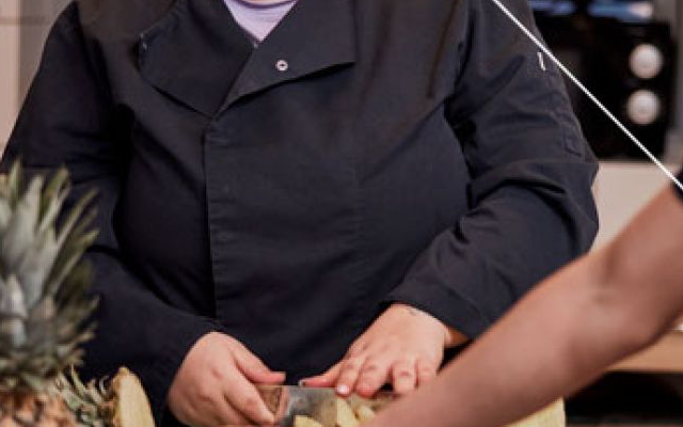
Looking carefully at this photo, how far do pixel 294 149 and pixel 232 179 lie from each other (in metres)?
0.07

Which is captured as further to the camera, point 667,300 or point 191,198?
point 191,198

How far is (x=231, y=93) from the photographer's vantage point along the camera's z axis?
182 cm

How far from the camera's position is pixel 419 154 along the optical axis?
1.84m

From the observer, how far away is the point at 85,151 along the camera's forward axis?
6.14 feet

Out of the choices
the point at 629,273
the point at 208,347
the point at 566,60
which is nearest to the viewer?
the point at 629,273

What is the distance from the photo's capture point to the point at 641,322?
128 centimetres

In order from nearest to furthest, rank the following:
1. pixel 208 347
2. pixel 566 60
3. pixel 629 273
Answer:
pixel 629 273 < pixel 208 347 < pixel 566 60

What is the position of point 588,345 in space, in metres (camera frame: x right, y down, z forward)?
(0.17, 0.09, 1.30)

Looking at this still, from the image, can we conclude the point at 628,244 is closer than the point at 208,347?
Yes

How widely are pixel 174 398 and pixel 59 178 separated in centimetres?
44

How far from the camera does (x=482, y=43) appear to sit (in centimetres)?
189

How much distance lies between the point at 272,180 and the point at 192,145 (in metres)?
0.09

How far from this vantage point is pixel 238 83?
5.94 feet

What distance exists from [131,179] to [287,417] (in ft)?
1.14

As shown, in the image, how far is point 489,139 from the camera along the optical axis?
1.90 metres

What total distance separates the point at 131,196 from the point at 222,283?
0.13 metres

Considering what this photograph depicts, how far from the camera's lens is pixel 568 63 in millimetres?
3426

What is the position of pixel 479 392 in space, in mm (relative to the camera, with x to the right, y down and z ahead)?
(95, 123, 1314)

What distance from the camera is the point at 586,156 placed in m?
1.92

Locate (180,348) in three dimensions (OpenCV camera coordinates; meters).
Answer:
(-0.15, 0.12, 1.73)

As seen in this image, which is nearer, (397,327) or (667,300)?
(667,300)

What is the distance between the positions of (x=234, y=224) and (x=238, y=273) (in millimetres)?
49
